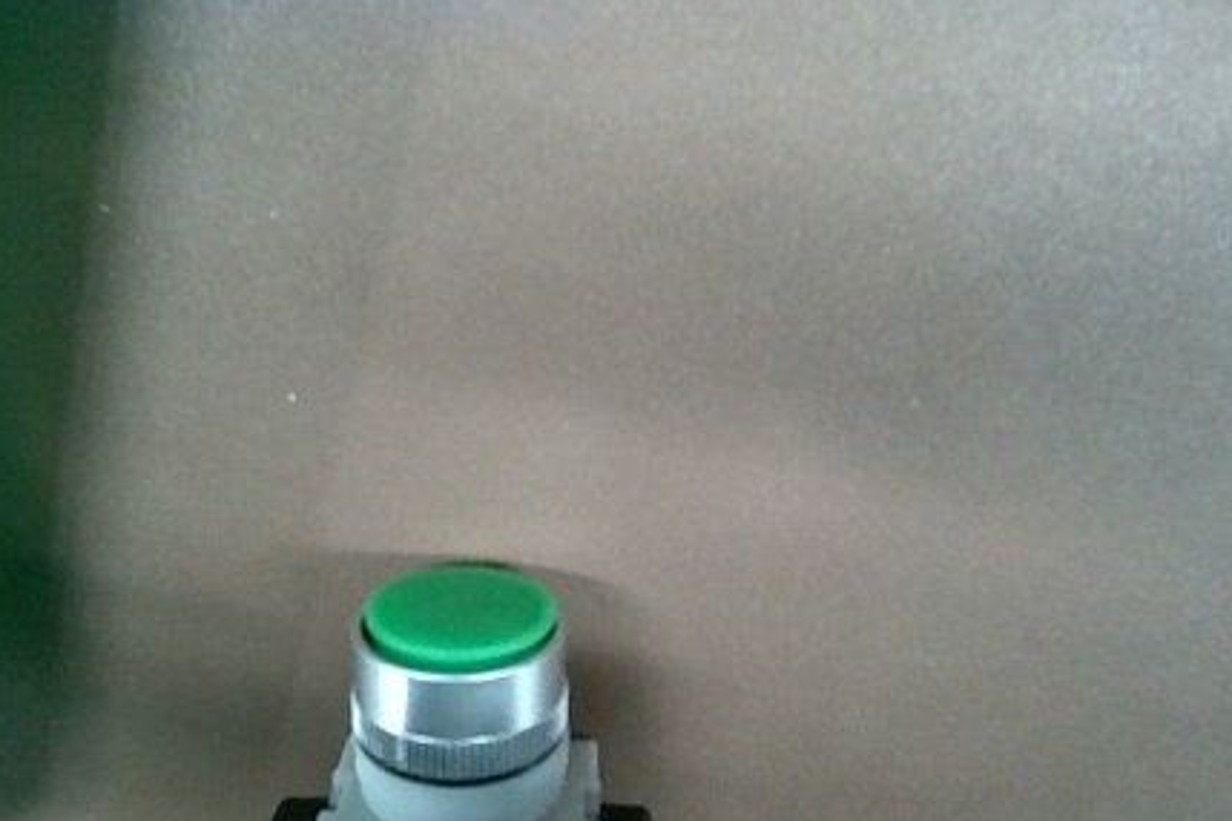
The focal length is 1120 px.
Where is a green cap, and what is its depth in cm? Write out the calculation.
Position in the image: (449, 621)
Edge pixels: (363, 620), (558, 620)
Span in the image = 558 - 363 = 195 px
Actual span ≈ 2.4 cm
Distance from the camera = focal length · actual span / span in the image = 1120 · 2.4 / 195 = 13.8 cm
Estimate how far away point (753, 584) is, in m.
0.15
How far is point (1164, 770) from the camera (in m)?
0.16
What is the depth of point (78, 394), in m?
0.14
